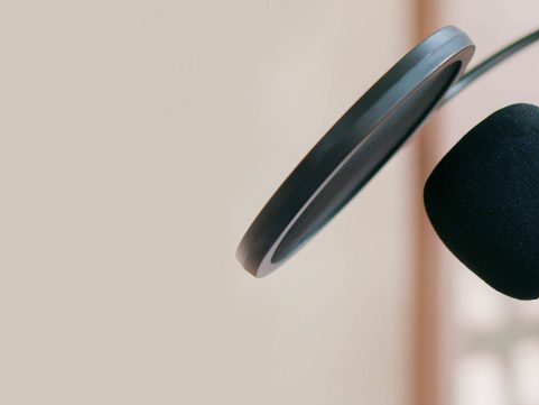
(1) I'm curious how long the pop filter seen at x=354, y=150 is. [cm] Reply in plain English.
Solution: 13.0 cm end to end.
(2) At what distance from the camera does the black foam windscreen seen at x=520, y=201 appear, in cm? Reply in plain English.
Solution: Close to 61.3 cm.
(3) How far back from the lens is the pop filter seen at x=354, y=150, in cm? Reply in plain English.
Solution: Maybe 54.5 cm.
